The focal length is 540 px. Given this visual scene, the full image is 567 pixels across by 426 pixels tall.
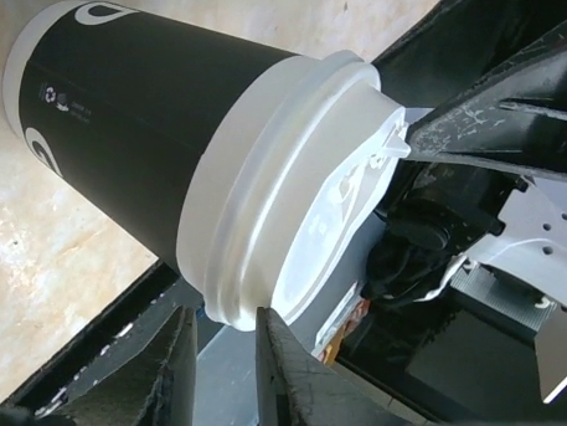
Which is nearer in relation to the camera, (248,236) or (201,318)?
(248,236)

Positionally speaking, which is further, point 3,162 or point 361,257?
point 361,257

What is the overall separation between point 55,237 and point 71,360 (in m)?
0.10

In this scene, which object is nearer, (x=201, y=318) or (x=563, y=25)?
(x=563, y=25)

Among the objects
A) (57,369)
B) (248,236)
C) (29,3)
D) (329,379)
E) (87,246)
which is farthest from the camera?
(57,369)

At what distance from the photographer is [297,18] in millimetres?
345

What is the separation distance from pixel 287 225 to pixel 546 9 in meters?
0.17

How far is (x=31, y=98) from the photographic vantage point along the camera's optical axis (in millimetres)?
170

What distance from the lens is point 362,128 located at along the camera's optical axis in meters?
0.14

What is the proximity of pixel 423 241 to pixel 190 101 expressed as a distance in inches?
14.84

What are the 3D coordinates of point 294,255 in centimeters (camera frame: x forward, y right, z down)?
(14.0, 0.3, 1.1)

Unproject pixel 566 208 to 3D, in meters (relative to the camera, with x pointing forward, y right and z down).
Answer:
(0.764, 0.377, -0.005)

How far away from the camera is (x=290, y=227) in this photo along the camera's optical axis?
0.436 feet

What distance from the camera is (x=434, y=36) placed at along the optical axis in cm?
21.8

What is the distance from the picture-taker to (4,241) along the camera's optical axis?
0.21m

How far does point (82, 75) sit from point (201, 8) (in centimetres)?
11.5

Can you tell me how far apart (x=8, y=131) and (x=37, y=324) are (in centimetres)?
11.2

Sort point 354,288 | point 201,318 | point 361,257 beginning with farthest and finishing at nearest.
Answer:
point 354,288, point 361,257, point 201,318

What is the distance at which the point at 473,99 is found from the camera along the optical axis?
0.19 metres

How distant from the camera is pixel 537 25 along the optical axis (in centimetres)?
23.3

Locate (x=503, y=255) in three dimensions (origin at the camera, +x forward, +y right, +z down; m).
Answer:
(0.459, 0.179, 0.035)

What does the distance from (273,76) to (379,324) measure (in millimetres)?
5328

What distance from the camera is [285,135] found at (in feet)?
0.43
